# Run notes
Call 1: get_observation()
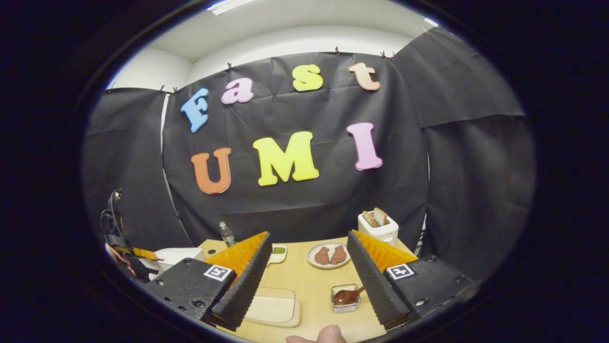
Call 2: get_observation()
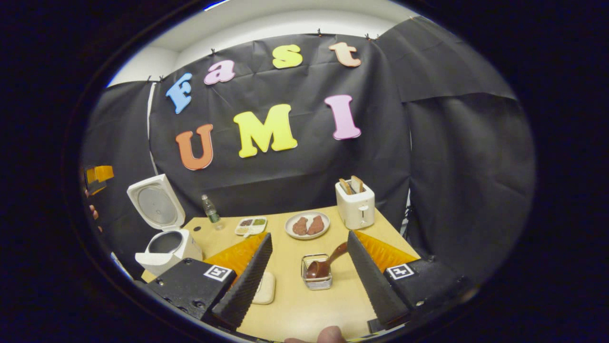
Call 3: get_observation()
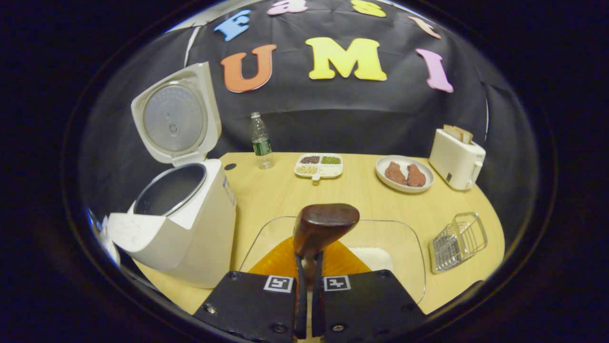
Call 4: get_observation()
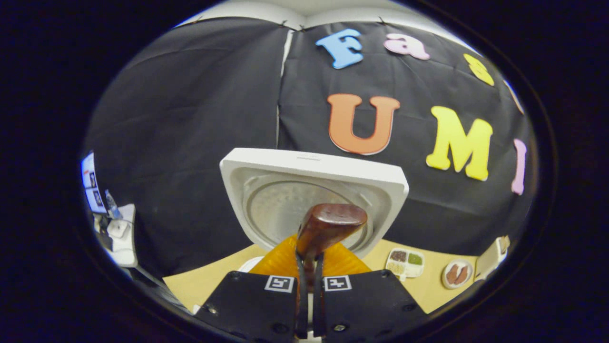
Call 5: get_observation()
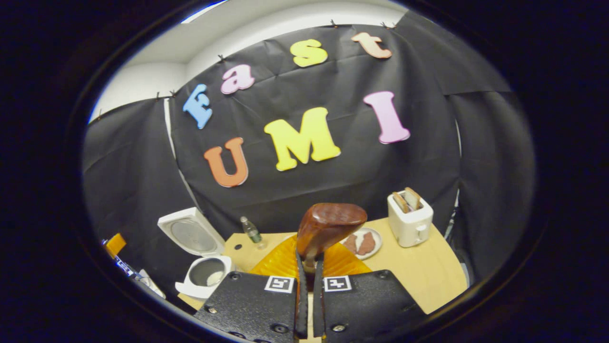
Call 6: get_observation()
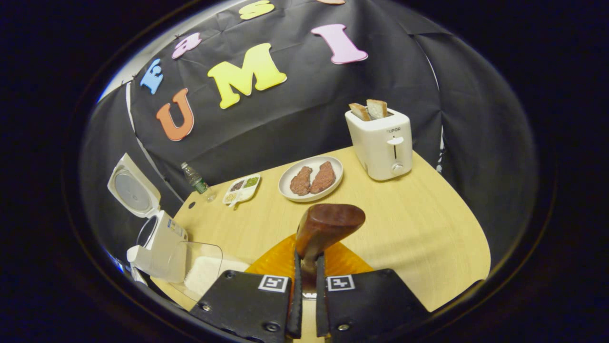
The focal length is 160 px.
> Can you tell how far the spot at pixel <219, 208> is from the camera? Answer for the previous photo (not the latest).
About 0.971m.
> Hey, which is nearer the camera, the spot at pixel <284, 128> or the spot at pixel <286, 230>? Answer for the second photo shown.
Closer: the spot at pixel <286, 230>
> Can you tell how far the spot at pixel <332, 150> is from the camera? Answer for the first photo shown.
0.865m.
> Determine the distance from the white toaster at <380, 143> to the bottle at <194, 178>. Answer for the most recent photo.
Roughly 0.680m.
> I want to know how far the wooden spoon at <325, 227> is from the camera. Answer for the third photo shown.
0.068m.
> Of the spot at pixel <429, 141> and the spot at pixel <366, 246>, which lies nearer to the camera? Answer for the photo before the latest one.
The spot at pixel <366, 246> is the nearer one.
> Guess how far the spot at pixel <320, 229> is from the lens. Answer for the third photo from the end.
Approximately 0.071m.
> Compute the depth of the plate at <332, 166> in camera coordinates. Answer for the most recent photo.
Close to 0.479m.
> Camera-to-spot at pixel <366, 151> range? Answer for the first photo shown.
It's about 0.848m away.
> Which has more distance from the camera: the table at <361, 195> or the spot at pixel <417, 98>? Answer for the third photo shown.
The farther one is the spot at pixel <417, 98>.
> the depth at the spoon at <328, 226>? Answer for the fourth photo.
0.069m, roughly.
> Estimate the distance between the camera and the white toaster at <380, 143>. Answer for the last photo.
The camera is 0.291m from the white toaster at <380, 143>.
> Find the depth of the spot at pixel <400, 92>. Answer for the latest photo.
I'd estimate 0.516m.
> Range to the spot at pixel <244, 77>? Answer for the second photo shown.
Estimated at 0.753m.
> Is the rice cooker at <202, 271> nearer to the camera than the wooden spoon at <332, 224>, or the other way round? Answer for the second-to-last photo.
The wooden spoon.
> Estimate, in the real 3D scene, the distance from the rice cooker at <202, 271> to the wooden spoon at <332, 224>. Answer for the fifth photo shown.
0.682m
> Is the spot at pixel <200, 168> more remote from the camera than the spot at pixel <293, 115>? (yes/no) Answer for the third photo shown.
no
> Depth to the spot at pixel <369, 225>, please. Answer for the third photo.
That's 0.291m.
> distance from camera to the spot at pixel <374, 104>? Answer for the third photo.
0.569m from the camera.
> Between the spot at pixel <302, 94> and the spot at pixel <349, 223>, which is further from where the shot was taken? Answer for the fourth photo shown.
The spot at pixel <302, 94> sits farther back.
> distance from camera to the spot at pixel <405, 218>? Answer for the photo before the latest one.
The spot at pixel <405, 218> sits about 0.410m away.
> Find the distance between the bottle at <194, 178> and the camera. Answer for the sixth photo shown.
Its depth is about 0.526m.
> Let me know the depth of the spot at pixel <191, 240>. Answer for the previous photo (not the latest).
0.421m.
